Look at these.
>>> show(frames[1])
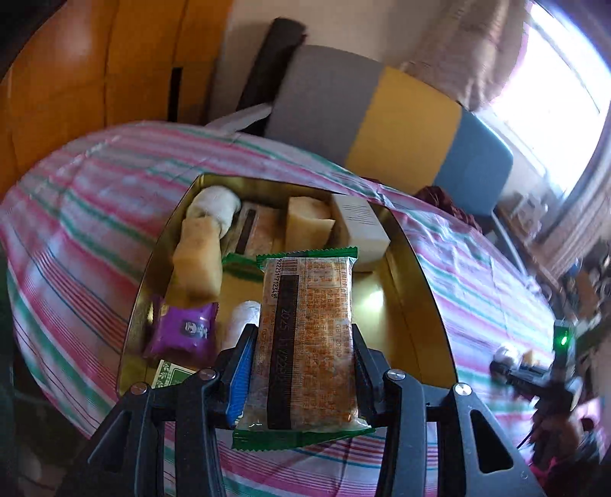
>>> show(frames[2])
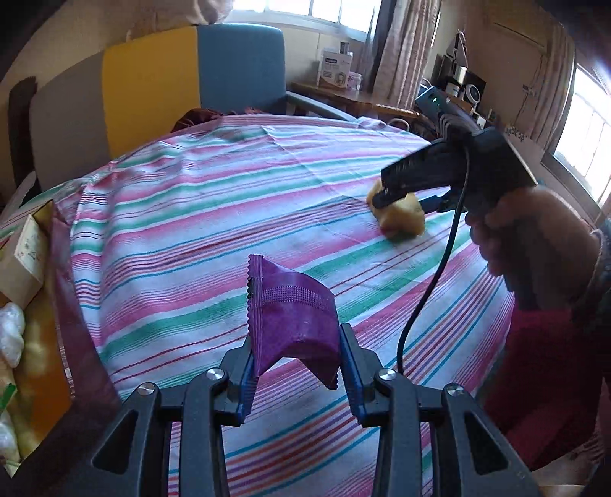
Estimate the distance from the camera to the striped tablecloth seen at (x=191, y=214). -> Approximately 9.1 in.
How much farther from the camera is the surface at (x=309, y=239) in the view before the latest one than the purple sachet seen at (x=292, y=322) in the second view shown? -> 6.5 in.
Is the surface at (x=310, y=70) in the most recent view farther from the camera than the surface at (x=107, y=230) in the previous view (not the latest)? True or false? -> True.
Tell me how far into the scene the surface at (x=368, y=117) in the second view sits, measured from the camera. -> Approximately 35.2 in.
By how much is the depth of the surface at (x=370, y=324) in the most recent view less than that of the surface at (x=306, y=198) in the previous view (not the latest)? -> 4.9 in.
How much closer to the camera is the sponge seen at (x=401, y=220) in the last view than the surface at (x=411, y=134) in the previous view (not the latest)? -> 20.4 in.
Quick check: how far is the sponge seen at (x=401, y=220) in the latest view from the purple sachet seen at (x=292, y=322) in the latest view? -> Approximately 8.1 in.
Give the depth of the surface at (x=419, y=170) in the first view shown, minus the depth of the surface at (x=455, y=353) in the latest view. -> 26.6 in.
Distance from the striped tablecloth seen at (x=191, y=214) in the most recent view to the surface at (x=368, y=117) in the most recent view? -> Approximately 40.1 in.
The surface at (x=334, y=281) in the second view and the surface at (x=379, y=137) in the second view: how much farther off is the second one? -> Approximately 12.0 in.
